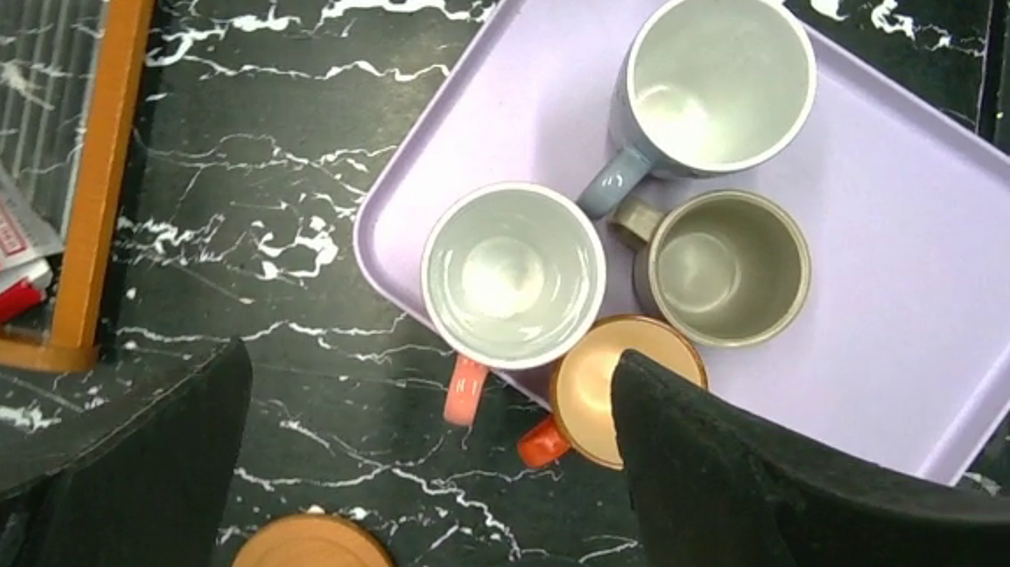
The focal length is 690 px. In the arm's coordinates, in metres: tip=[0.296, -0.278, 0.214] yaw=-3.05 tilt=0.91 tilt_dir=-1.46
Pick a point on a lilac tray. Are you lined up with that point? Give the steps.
Lilac tray: pixel (891, 371)
Going straight down, the gripper lands at: (440, 341)
Error right in the image: about 0.217 m
Error up in the image: about -0.017 m
Image right, in the arm's axes = (cos(yaw), sin(yaw)) = (cos(-3.05), sin(-3.05)) = (-0.996, -0.091)
Image up, in the arm's axes = (-sin(yaw), cos(yaw)) = (0.091, -0.996)
Move = error right * image right + error up * image up = 0.217 * (-0.996, -0.091) + (-0.017) * (0.091, -0.996) = (-0.218, -0.003) m
Target = tip + move = (0.296, -0.278) + (-0.218, -0.003) = (0.078, -0.281) m
Distance to move = sqrt((-0.218)^2 + (-0.003)^2) = 0.218 m
Lined up (within 0.02 m)? 0.218 >= 0.02, so no
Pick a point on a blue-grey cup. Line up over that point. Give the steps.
Blue-grey cup: pixel (719, 74)
Going straight down, the gripper lands at: (440, 341)
Error right in the image: about 0.120 m
Error up in the image: about 0.116 m
Image right, in the arm's axes = (cos(yaw), sin(yaw)) = (cos(-3.05), sin(-3.05)) = (-0.996, -0.091)
Image up, in the arm's axes = (-sin(yaw), cos(yaw)) = (0.091, -0.996)
Move = error right * image right + error up * image up = 0.120 * (-0.996, -0.091) + 0.116 * (0.091, -0.996) = (-0.109, -0.126) m
Target = tip + move = (0.296, -0.278) + (-0.109, -0.126) = (0.187, -0.404) m
Distance to move = sqrt((-0.109)^2 + (-0.126)^2) = 0.167 m
Lined up before moving (within 0.02 m)? 0.167 >= 0.02, so no
